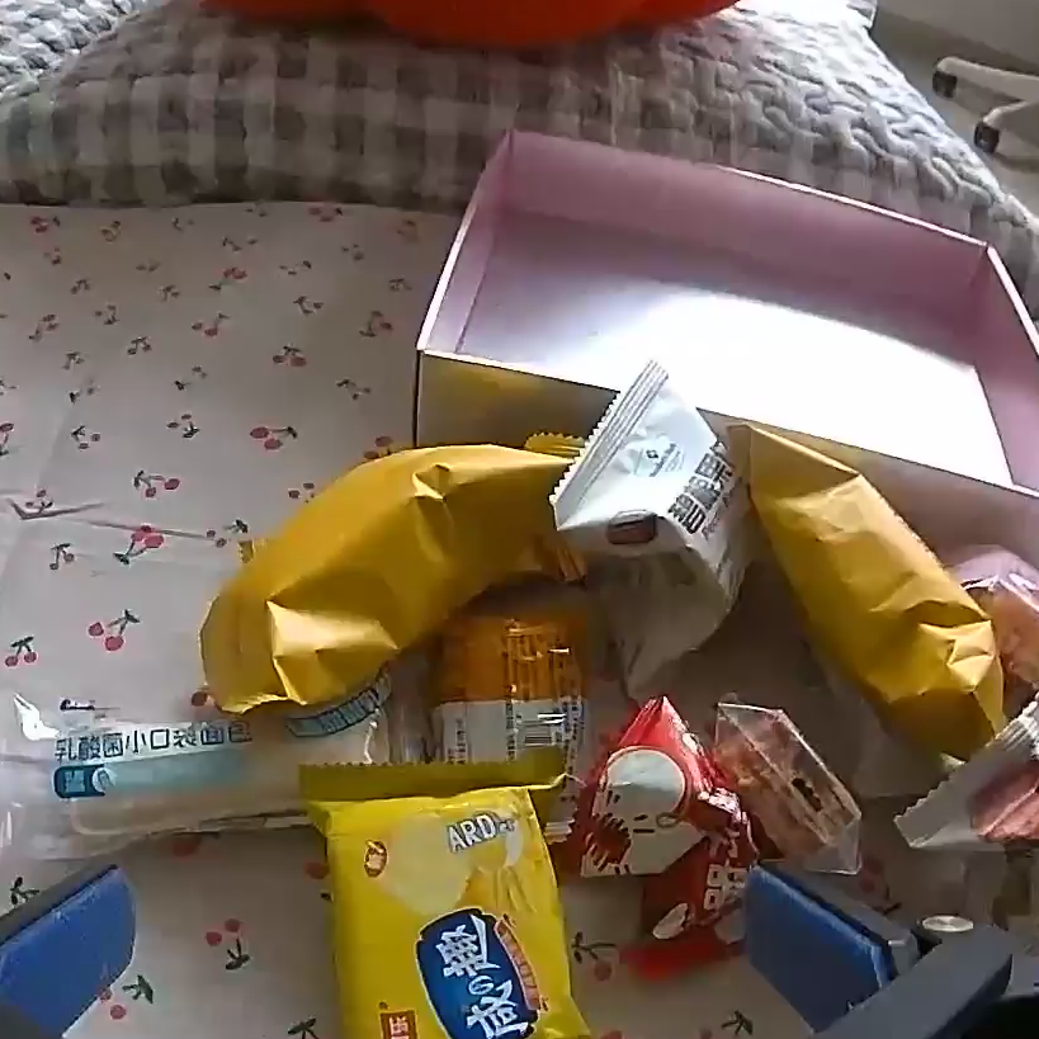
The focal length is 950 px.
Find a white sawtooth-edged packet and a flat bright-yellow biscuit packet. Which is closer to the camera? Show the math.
White sawtooth-edged packet: pixel (655, 503), depth ≈ 24.8 cm
Flat bright-yellow biscuit packet: pixel (452, 959), depth ≈ 20.8 cm
Depths: 20.8 < 24.8
Closer to the camera: flat bright-yellow biscuit packet
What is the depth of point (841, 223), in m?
0.400
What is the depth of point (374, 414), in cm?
34.9
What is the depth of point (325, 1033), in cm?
21.9
